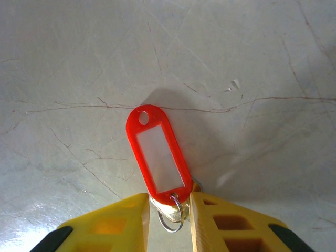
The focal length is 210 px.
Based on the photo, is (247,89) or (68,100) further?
(68,100)

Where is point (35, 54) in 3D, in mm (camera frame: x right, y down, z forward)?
(-75, -42, 119)

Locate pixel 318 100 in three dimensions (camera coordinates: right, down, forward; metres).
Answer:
(0.053, -0.009, 0.071)

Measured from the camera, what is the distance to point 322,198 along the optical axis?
0.250ft

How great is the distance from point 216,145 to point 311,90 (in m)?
0.039

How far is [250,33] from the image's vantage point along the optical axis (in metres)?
0.075

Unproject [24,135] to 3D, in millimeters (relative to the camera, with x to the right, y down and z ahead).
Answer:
(-94, 6, 136)

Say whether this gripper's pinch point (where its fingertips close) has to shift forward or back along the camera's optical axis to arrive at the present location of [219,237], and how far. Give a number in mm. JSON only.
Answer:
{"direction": "back", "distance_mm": 36}

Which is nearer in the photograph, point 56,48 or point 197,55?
point 197,55

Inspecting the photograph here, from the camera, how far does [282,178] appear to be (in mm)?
80

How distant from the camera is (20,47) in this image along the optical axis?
12.2cm

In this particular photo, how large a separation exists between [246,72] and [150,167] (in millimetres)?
61

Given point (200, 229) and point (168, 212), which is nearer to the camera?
point (200, 229)

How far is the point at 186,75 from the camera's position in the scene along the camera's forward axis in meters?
0.087

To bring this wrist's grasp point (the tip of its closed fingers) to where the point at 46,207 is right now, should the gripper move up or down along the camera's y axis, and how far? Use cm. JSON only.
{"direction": "down", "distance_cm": 2.0}

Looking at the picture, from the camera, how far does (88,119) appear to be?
112mm

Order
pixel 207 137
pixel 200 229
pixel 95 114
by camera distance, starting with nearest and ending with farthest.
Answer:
pixel 200 229 < pixel 207 137 < pixel 95 114

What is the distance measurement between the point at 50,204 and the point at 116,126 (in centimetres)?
8.1

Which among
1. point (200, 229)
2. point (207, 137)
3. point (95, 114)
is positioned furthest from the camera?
point (95, 114)

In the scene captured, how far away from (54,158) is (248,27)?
0.127m

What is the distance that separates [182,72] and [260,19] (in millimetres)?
34

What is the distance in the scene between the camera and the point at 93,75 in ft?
0.347

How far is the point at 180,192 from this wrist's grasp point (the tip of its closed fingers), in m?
0.008

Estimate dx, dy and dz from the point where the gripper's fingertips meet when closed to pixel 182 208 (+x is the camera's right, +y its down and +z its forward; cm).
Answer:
(0.6, 0.3, 0.5)

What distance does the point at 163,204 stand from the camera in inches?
3.95

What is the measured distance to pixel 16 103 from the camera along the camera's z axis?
133mm

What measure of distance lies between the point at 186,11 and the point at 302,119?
6.1cm
